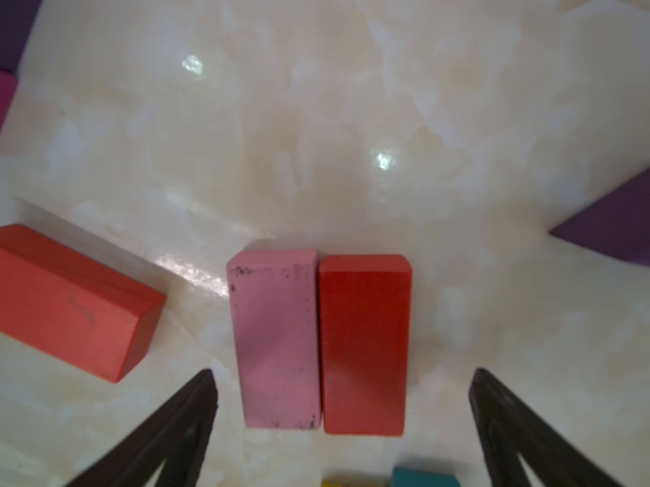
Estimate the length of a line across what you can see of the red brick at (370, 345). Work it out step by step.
True size ~ 2.9 cm
Edges: (321, 345), (408, 345)
Size in pixels = 408 - 321 = 87 px
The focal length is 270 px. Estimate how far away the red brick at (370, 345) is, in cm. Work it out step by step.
Depth = focal length * true size / size in pixels = 270 * 2.9 / 87 = 9.0 cm
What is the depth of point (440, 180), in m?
0.095
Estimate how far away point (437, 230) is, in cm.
9.9
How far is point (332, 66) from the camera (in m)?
0.088
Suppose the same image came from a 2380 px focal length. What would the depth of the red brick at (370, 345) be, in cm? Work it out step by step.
Depth = focal length * true size / size in pixels = 2380 * 2.9 / 87 = 79.3 cm
